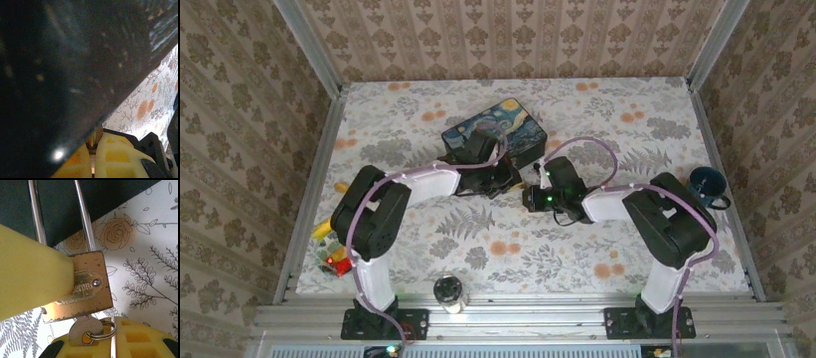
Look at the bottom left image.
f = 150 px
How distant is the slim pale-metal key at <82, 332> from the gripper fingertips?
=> 3.3cm.
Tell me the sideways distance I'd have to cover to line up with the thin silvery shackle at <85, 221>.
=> 1.2cm left.
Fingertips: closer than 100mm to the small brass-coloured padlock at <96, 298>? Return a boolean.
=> True
